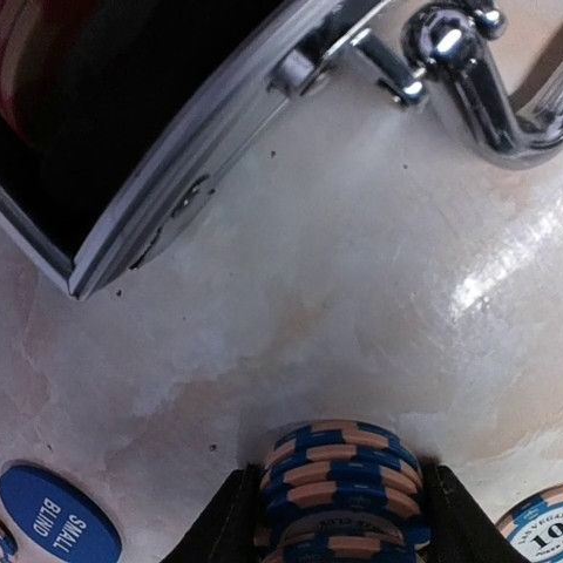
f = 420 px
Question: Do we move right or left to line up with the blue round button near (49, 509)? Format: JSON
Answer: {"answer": "left"}

